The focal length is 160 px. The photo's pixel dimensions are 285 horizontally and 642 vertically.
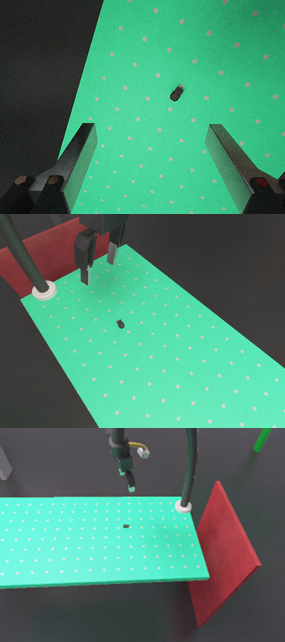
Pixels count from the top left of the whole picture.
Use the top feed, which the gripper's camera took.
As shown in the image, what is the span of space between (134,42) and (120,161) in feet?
1.008

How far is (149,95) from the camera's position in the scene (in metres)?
0.387

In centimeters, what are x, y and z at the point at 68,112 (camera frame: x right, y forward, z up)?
(-62.8, 138.0, -4.3)

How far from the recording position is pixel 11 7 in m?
1.249

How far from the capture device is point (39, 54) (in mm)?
1300

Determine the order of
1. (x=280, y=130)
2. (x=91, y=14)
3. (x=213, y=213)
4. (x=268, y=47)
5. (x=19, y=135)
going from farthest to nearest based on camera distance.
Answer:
1. (x=19, y=135)
2. (x=91, y=14)
3. (x=213, y=213)
4. (x=280, y=130)
5. (x=268, y=47)

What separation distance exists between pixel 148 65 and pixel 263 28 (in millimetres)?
227

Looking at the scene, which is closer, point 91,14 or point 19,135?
point 91,14

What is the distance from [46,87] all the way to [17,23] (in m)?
0.518

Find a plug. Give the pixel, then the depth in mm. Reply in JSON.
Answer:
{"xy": [176, 94], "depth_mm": 358}

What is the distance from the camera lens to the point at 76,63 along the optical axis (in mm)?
1251

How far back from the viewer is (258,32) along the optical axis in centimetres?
31.0

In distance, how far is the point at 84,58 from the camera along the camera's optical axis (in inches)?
48.27

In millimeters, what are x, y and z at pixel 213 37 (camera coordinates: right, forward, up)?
(143, 328, 139)

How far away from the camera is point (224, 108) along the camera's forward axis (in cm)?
35.8

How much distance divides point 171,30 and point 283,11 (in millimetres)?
199

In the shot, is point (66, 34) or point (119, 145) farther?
point (66, 34)

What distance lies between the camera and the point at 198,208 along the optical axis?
0.437 meters
